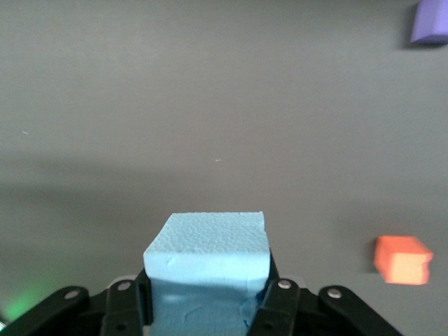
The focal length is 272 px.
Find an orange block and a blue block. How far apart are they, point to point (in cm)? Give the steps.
Orange block: pixel (401, 260), depth ≈ 46.5 cm
Blue block: pixel (209, 242), depth ≈ 13.1 cm
Offset across the image ≈ 33.7 cm
Depth offset = 46.5 - 13.1 = 33.4 cm
Distance = sqrt(offset across the image^2 + depth offset^2) = sqrt(33.7^2 + 33.4^2) = 47.4 cm
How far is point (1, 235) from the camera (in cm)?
64.8
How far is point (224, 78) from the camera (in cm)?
49.1
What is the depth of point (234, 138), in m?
0.517
